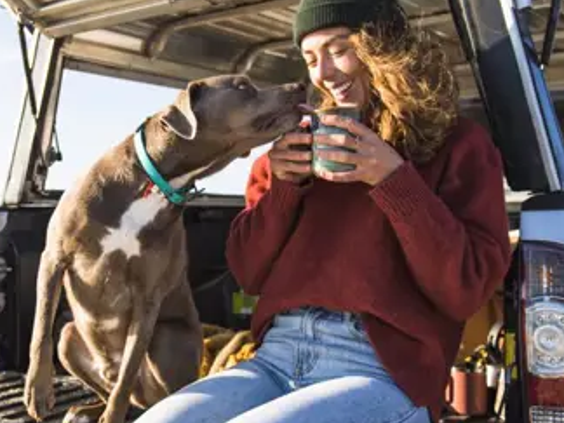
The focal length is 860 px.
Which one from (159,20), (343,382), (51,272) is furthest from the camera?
(159,20)

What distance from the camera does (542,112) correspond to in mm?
2484

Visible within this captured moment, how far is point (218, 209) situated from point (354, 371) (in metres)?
2.12

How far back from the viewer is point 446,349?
7.60ft

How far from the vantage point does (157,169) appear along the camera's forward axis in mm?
3100

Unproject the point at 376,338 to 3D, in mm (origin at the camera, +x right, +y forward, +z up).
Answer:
(234, 2199, -317)

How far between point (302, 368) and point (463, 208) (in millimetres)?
589

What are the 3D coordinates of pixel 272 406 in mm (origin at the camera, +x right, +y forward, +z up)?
(-25, 2041, -457)

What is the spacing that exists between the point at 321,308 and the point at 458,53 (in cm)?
285

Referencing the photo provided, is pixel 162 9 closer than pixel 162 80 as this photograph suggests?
Yes

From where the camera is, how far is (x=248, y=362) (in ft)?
7.80

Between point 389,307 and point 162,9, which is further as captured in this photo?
point 162,9

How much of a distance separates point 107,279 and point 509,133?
1483mm

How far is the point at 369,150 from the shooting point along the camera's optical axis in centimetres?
209

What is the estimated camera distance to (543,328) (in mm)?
2166

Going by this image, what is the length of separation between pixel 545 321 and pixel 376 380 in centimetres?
43

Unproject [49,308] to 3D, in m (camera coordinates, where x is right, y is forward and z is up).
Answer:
(-0.85, 3.11, -0.36)

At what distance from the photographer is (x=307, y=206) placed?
2.45 meters

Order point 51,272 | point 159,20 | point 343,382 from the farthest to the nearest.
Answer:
1. point 159,20
2. point 51,272
3. point 343,382

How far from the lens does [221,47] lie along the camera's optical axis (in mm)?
4694

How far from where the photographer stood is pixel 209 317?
438 centimetres

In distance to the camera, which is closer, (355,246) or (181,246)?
(355,246)

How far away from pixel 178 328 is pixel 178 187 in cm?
57
